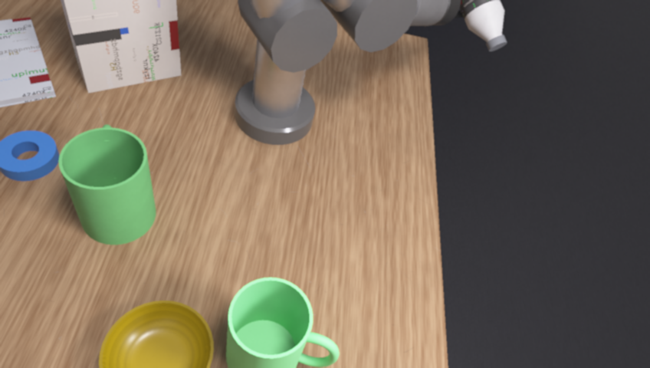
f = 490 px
Compute the depth of the mug at <273, 327> in camera coordinates. (in inches) Answer in a sentence.
I'd say 22.2 in.
Need to know the nearer one: the point at <206, 206> or the bottle at <485, 21>. Answer in a sentence.
The nearer one is the point at <206, 206>.
Between the point at <76, 152> and the point at <595, 359>, which is nearer the lens? Answer in a sentence.
The point at <76, 152> is in front.
Camera-to-point at <579, 133> range? (in inches) Tell me briefly.
Estimated at 83.9 in.
Find the depth of the point at <130, 75>. (in inches) Tell me briefly.
Roughly 29.7 in.
Estimate the distance between the camera and the point at <605, 136>. (in inches) Tell me briefly.
84.8 in, roughly.
